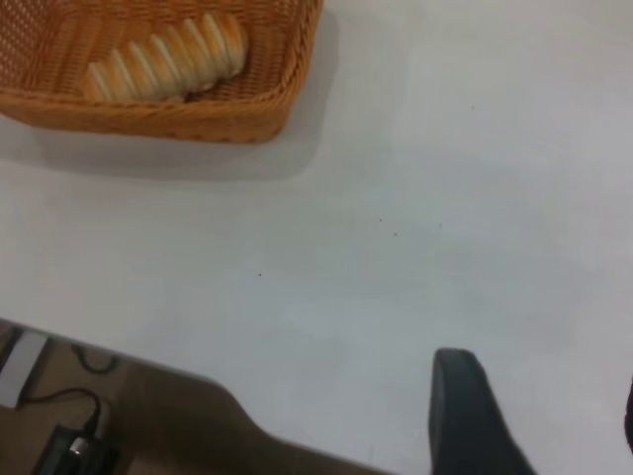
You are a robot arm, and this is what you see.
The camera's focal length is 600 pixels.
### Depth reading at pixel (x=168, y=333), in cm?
44.9 cm

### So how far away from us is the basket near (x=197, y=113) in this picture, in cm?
42.3 cm

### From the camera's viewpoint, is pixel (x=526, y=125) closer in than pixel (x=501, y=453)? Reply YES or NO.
NO

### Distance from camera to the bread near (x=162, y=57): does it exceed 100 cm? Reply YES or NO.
NO

